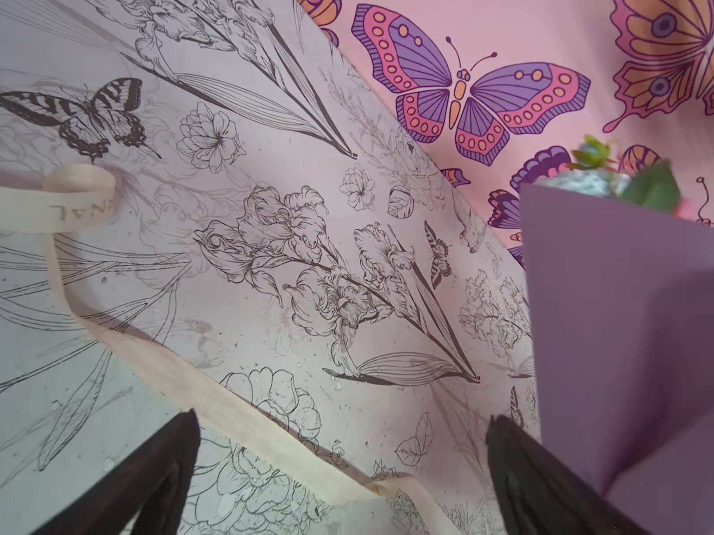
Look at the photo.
Operator: Check which of point column 93, row 219 and point column 176, row 102 is farther from the camera.
Robot: point column 176, row 102
Operator: Tell me how far into the scene point column 373, row 365 sits, measured from the camera. In cm, please. Just the number.
Robot: 32.4
Operator: What's the distance to point column 304, row 320 from the camera position, in cm? Just the number.
Robot: 28.1
Operator: please estimate depth for point column 656, row 21
In cm, please. Just the number.
Robot: 35.3
Operator: Tell me the distance from the viewpoint to point column 663, row 131. In cm, please. Just the number.
Robot: 43.6
Operator: Please compute the straight-line distance between point column 304, row 320 and point column 93, row 219. In cm, please. Just the number.
Robot: 17.3
